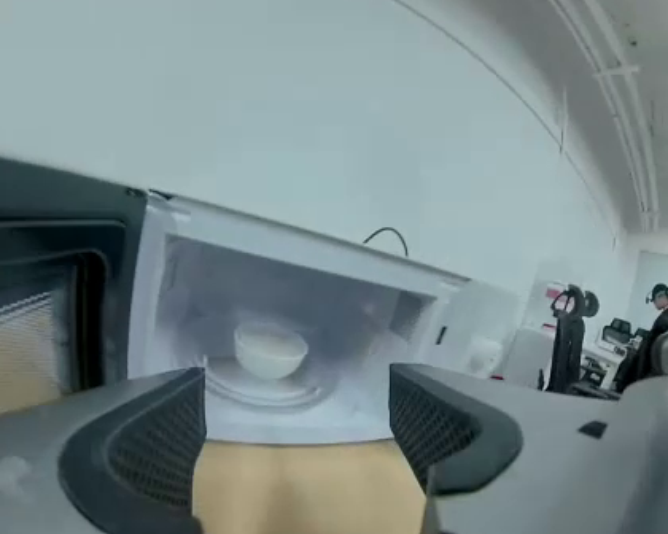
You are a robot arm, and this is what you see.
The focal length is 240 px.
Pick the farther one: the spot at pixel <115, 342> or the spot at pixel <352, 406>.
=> spot at pixel <352, 406>
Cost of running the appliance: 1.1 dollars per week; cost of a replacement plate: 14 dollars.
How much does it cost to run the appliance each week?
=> It costs 1.1 dollars per week to run the appliance.
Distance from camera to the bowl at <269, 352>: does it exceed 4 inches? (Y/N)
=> Y
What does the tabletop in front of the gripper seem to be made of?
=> The tabletop seems to be made of light-coloured wood.
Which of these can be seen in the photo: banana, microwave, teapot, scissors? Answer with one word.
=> Microwave
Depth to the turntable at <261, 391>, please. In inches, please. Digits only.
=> 9.7
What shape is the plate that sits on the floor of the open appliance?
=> The plate is round.
